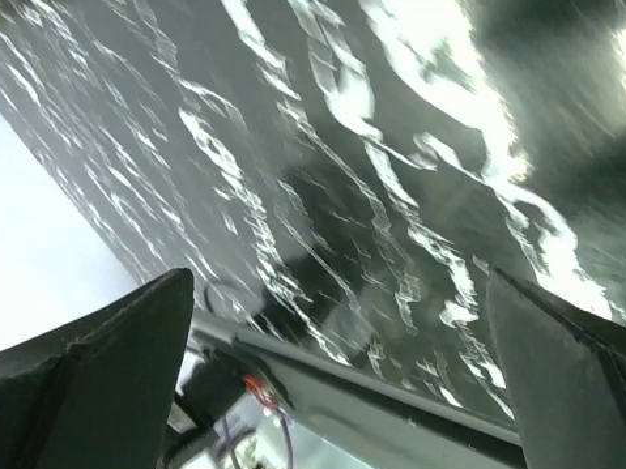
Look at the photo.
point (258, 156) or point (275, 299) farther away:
point (275, 299)
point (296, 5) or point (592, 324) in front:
point (592, 324)
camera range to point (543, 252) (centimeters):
16.1
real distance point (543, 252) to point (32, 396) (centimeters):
14.4
